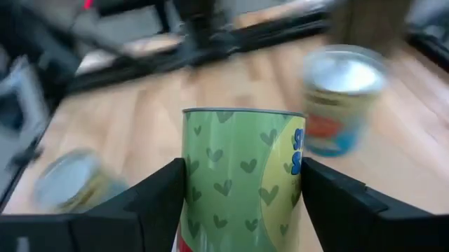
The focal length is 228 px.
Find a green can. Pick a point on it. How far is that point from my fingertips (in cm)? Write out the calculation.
Where the fingertips would meet: pixel (244, 165), depth ≈ 10.9 cm
Green can: pixel (241, 174), depth ≈ 8.6 cm
Ahead = object depth − fingertip depth = 8.6 − 10.9 = -2.3 cm
Right of the fingertips ≈ -0.3 cm
Down from the fingertips ≈ -0.1 cm
Total distance = √(ahead² + right² + down²) = √((-2.3)² + (-0.3)² + (-0.1)²) = 2.3 cm
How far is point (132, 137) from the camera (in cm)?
40.4
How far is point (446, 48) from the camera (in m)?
0.38
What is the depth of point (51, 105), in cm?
51.1
